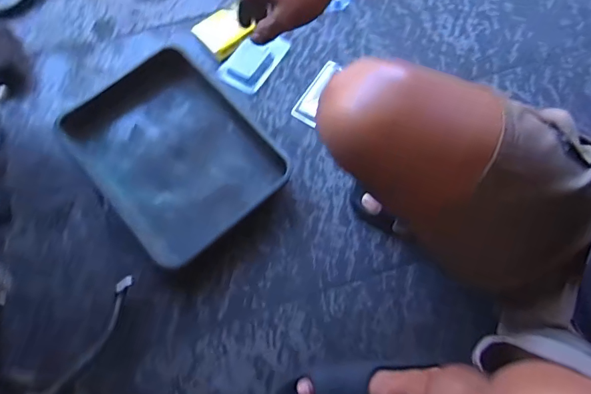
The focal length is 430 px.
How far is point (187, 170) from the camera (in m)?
0.72
